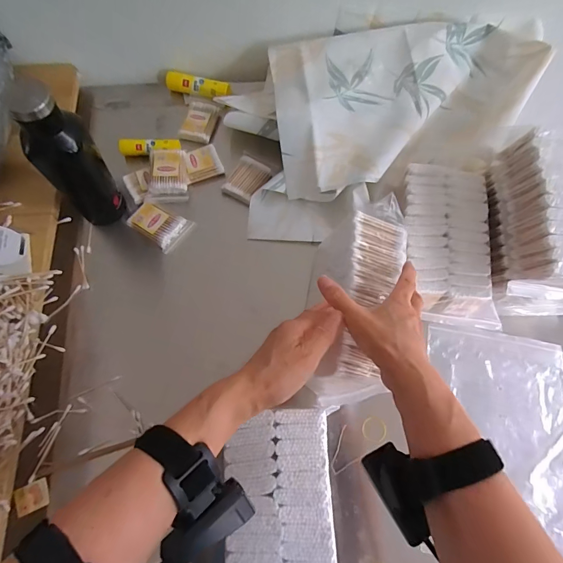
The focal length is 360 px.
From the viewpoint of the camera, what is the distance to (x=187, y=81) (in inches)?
24.09

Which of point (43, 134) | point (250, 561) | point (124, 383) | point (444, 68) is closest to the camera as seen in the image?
point (250, 561)

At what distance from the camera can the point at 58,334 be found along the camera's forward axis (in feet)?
1.736

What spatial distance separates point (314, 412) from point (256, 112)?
0.448 m

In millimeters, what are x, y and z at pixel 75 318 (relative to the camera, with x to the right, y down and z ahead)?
(-318, 57, 552)

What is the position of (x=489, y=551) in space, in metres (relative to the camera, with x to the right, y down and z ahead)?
(0.126, 0.163, 0.217)

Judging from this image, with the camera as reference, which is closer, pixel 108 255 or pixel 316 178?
pixel 316 178

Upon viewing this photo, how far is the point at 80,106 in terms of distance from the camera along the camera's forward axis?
2.000 ft

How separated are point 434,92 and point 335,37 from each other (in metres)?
0.181

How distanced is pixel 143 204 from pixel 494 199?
1.692ft

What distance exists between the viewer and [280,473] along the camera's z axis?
386 millimetres

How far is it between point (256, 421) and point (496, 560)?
246 millimetres

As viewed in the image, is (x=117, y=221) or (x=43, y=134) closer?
(x=43, y=134)

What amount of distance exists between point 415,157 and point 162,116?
1.427 feet

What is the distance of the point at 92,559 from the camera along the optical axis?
0.206 m

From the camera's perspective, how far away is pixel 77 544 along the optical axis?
0.207 metres

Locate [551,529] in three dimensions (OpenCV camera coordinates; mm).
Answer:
(324, 297, 430)

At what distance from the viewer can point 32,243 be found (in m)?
0.492

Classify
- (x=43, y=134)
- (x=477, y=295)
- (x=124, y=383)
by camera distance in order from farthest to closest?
1. (x=124, y=383)
2. (x=477, y=295)
3. (x=43, y=134)

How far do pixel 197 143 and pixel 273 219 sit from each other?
0.619ft

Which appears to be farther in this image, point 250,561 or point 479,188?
point 479,188

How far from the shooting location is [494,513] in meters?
0.223

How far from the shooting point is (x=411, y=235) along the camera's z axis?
483mm
